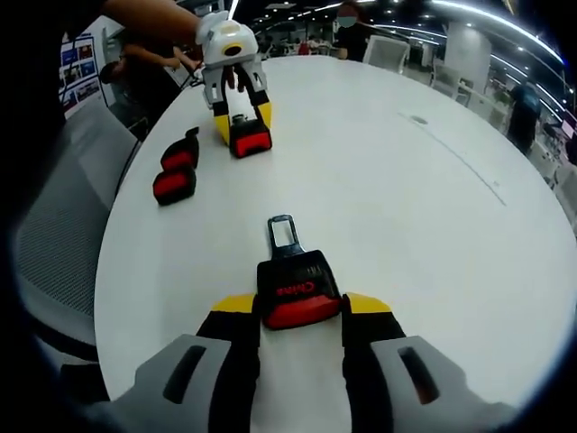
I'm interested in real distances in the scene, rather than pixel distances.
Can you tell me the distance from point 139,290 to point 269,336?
0.135m

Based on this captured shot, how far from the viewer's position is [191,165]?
0.701 feet

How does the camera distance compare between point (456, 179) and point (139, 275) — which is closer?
point (139, 275)

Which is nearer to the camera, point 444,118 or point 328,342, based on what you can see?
point 328,342

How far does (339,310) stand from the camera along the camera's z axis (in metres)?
0.108

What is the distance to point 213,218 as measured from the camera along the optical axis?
18.2 centimetres

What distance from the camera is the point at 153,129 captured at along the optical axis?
0.400m

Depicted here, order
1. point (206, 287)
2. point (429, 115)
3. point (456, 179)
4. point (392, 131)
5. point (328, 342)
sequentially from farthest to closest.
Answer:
point (429, 115), point (392, 131), point (456, 179), point (206, 287), point (328, 342)

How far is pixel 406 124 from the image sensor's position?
0.327 metres

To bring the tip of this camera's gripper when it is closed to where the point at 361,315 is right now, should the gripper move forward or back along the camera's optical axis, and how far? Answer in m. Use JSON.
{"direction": "back", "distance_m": 0.045}

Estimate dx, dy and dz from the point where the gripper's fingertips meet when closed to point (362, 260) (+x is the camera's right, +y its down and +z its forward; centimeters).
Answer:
(5.4, -2.3, 2.5)

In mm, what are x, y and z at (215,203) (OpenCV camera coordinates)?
(-86, -12, 196)

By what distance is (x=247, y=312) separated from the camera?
0.084m

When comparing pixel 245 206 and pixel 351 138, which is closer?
pixel 245 206

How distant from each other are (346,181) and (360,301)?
5.78 inches

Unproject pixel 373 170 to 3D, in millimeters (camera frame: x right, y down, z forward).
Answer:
(101, -57, 224)

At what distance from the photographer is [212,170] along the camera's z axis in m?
0.235

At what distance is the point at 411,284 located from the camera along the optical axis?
0.432ft

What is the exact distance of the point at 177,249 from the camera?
15.9cm

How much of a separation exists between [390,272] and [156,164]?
374 millimetres

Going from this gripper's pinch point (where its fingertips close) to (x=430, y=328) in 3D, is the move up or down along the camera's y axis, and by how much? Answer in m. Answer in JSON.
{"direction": "down", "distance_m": 0.031}

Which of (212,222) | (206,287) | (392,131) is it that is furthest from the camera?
(392,131)

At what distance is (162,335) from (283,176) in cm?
20.7

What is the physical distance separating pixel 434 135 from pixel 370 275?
0.355m

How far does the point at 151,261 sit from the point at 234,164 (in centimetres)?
16.0

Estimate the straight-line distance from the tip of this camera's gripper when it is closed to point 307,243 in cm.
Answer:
5.3

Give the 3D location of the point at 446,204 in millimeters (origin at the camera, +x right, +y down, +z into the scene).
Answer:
(194, -13, 186)
